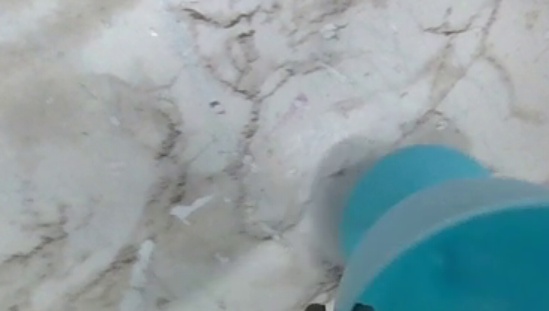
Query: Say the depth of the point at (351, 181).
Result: About 301mm.
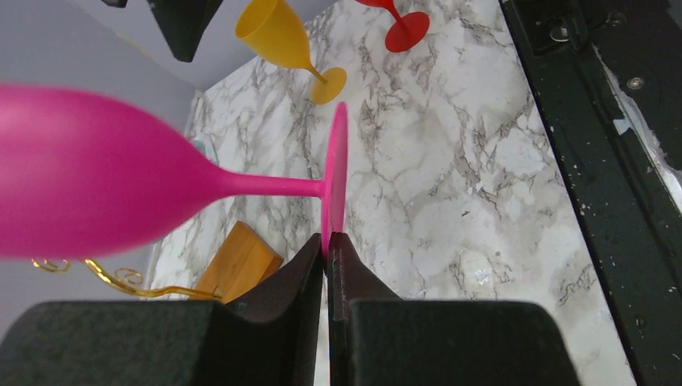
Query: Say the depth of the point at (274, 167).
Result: About 586mm.
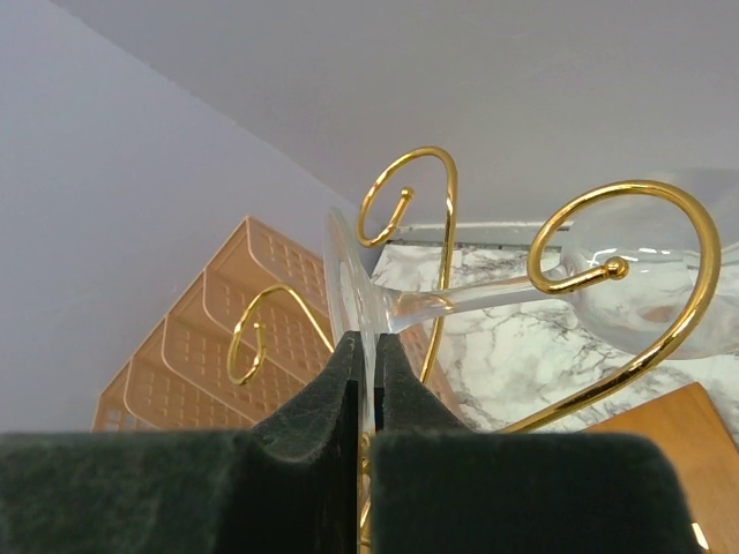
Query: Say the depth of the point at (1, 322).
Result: About 589mm.
